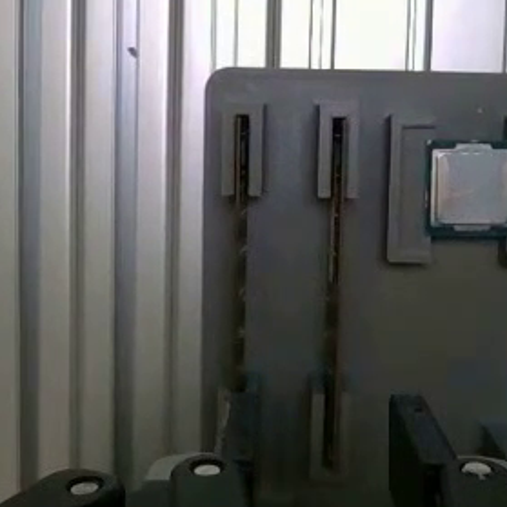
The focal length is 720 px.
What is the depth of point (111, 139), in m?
0.29
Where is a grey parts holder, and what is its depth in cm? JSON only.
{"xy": [480, 326], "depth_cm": 28.9}
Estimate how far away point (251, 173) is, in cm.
27.6
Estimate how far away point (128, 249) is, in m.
0.29
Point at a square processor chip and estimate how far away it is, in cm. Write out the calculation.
Location: (473, 195)
Opposite edges: (473, 142), (473, 237)
Apparent span = 237 − 142 = 95 px
Real span ≈ 3.6 cm
Depth = focal length × real span ÷ apparent span = 720 × 3.6 ÷ 95 = 27.3 cm
